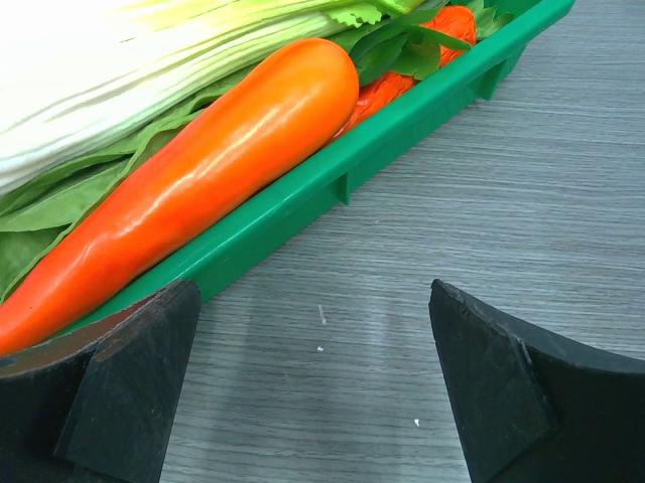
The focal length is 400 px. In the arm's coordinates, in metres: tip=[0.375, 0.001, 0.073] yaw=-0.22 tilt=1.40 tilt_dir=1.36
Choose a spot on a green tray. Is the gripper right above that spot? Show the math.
Green tray: pixel (236, 244)
Where the gripper would land: (319, 336)
Error right in the image ≈ -0.031 m
Error up in the image ≈ 0.018 m
Image right, in the arm's axes = (cos(yaw), sin(yaw)) = (cos(-0.22), sin(-0.22)) = (0.976, -0.218)
Image up, in the arm's axes = (-sin(yaw), cos(yaw)) = (0.218, 0.976)
Move = error right * image right + error up * image up = -0.031 * (0.976, -0.218) + 0.018 * (0.218, 0.976) = (-0.026, 0.024) m
Goal = tip + move = (0.375, 0.001) + (-0.026, 0.024) = (0.349, 0.025) m
Distance to move = sqrt((-0.026)^2 + 0.024^2) = 0.035 m
Lined up (within 0.02 m)? 0.035 >= 0.02, so no
